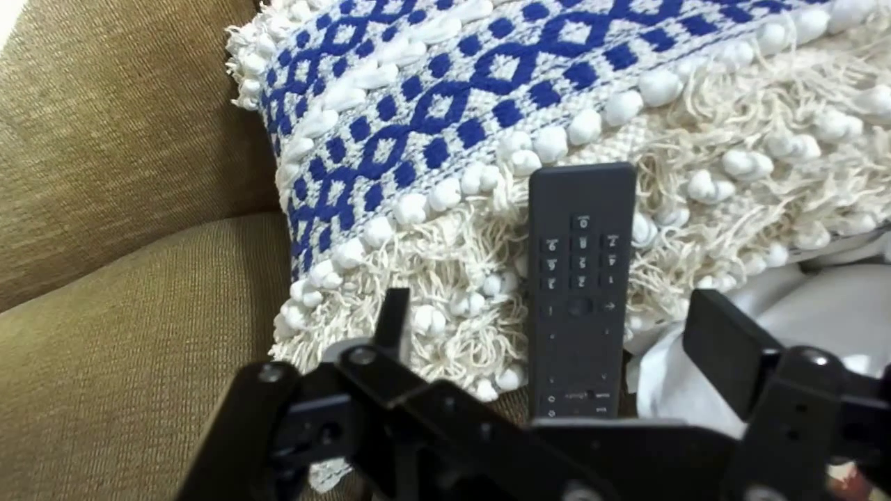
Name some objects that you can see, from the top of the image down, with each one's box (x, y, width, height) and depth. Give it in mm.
1. blue and white pillow: [228, 0, 663, 399], 299 mm
2. brown couch: [0, 0, 289, 501], 566 mm
3. black remote control: [527, 163, 109, 257], 217 mm
4. white fabric: [631, 264, 260, 174], 264 mm

